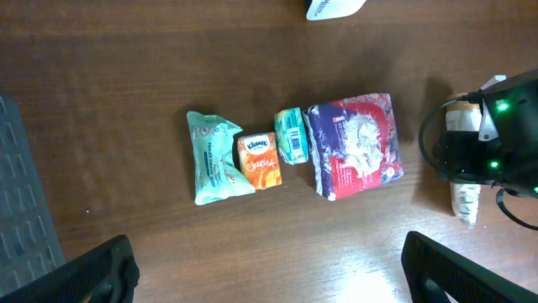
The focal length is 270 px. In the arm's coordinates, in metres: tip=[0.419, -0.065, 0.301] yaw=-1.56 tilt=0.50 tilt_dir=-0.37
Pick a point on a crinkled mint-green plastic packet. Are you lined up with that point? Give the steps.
Crinkled mint-green plastic packet: pixel (223, 183)
Going straight down, the gripper lands at: (228, 178)
Gap right in the image ≈ -0.006 m
Gap up in the image ≈ -0.007 m
Image right, in the arm's axes = (cos(yaw), sin(yaw)) = (cos(-1.56), sin(-1.56)) = (0.011, -1.000)
Image up, in the arm's axes = (-sin(yaw), cos(yaw)) = (1.000, 0.011)
Move = gap right * image right + gap up * image up = -0.006 * (0.011, -1.000) + (-0.007) * (1.000, 0.011) = (-0.007, 0.006) m
Target = tip + move = (0.419, -0.065) + (-0.007, 0.006) = (0.412, -0.059) m
Length of the move = sqrt((-0.007)^2 + 0.006^2) = 0.009 m
Lined up (within 0.02 m)? 0.009 < 0.02, so yes
